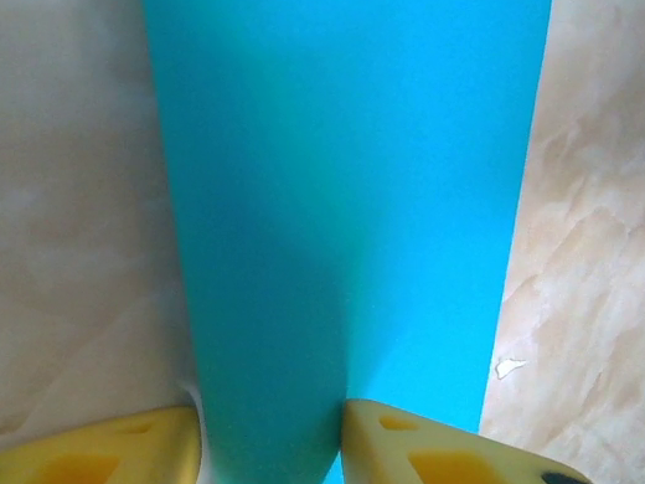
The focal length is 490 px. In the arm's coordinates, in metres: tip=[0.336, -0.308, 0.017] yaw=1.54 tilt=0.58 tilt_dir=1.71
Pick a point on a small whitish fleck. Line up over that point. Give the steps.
Small whitish fleck: pixel (507, 366)
Spot straight below the gripper: (262, 421)
Gap right in the picture: about 0.092 m
Gap up in the picture: about -0.022 m, after correcting for the viewing angle (in raw pixels, the point is above the landing spot)
Picture right, in the arm's axes = (cos(yaw), sin(yaw)) = (cos(1.54), sin(1.54)) = (0.031, 1.000)
Picture up, in the arm's axes = (-sin(yaw), cos(yaw)) = (-1.000, 0.031)
Move = gap right * picture right + gap up * picture up = 0.092 * (0.031, 1.000) + (-0.022) * (-1.000, 0.031) = (0.025, 0.091) m
Target = tip + move = (0.336, -0.308) + (0.025, 0.091) = (0.361, -0.217) m
Length of the move = sqrt(0.025^2 + 0.091^2) = 0.094 m
Already lined up (within 0.02 m)? 0.094 >= 0.02, so no
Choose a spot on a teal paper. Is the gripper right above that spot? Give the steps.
Teal paper: pixel (347, 83)
Spot straight below the gripper: (262, 421)
Gap right in the picture: about 0.014 m
Gap up in the picture: about 0.061 m
Picture right, in the arm's axes = (cos(yaw), sin(yaw)) = (cos(1.54), sin(1.54)) = (0.031, 1.000)
Picture up, in the arm's axes = (-sin(yaw), cos(yaw)) = (-1.000, 0.031)
Move = gap right * picture right + gap up * picture up = 0.014 * (0.031, 1.000) + 0.061 * (-1.000, 0.031) = (-0.061, 0.016) m
Target = tip + move = (0.336, -0.308) + (-0.061, 0.016) = (0.275, -0.292) m
Length of the move = sqrt((-0.061)^2 + 0.016^2) = 0.063 m
Lined up (within 0.02 m)? 0.063 >= 0.02, so no
